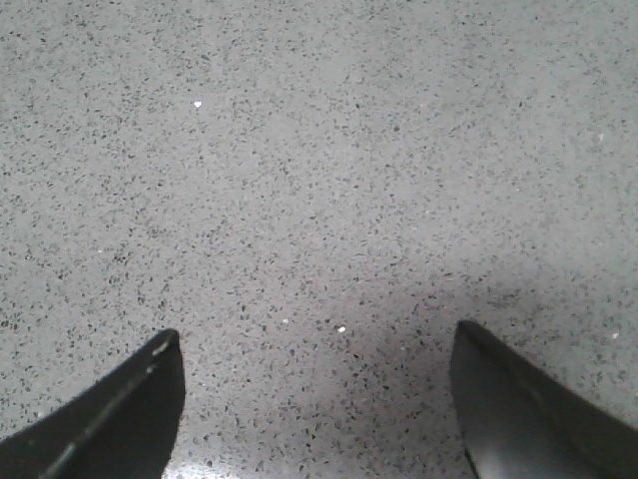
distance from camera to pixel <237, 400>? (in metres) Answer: Looks like 0.238 metres.
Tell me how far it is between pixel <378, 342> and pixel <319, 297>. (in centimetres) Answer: Roughly 3.7 centimetres in a straight line.
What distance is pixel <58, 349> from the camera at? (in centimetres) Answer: Close to 24.8 centimetres.
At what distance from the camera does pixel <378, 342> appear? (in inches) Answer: Around 9.7 inches.
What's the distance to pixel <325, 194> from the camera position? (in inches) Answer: Roughly 10.7 inches from the viewpoint.
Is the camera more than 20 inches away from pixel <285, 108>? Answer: no
